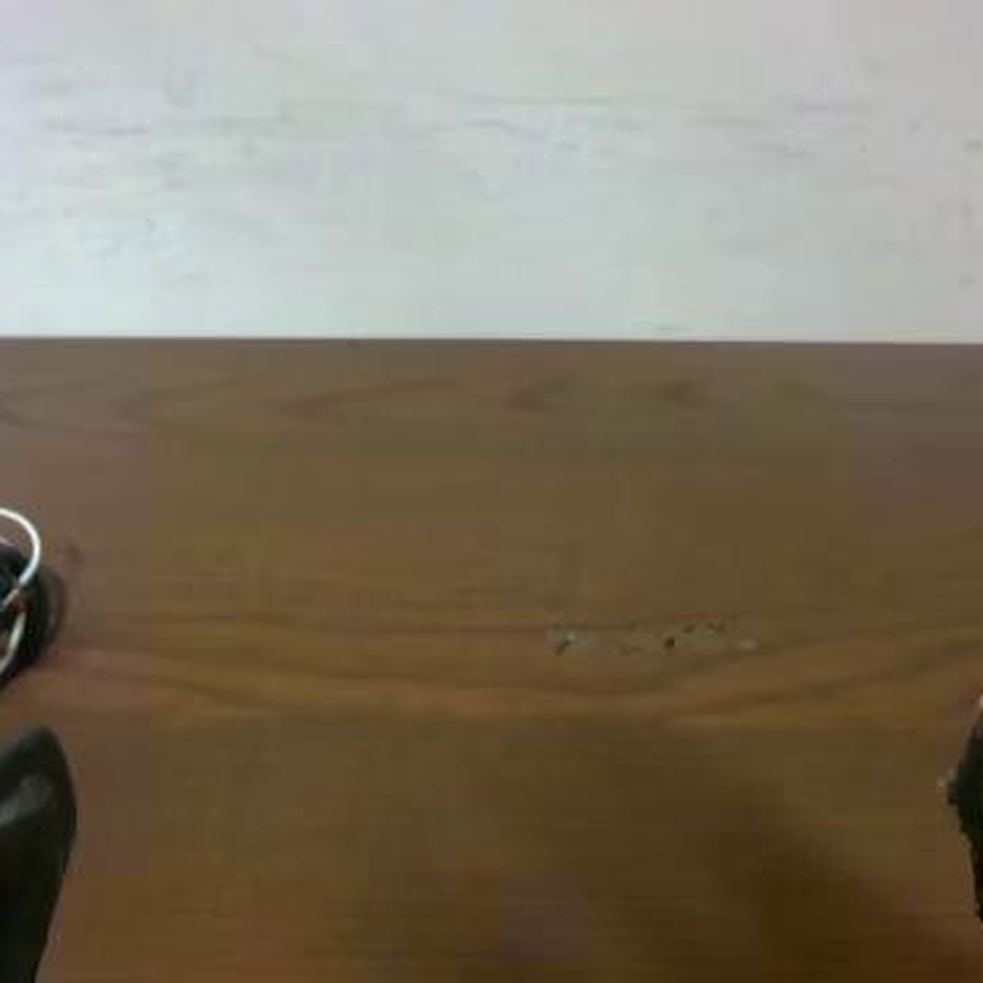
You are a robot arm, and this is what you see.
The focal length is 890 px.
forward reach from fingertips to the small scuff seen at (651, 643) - 23.5 cm
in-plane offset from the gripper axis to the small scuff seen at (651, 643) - right: 6.4 cm; down: 13.9 cm
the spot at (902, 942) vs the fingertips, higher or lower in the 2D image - lower
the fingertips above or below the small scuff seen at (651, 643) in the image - below
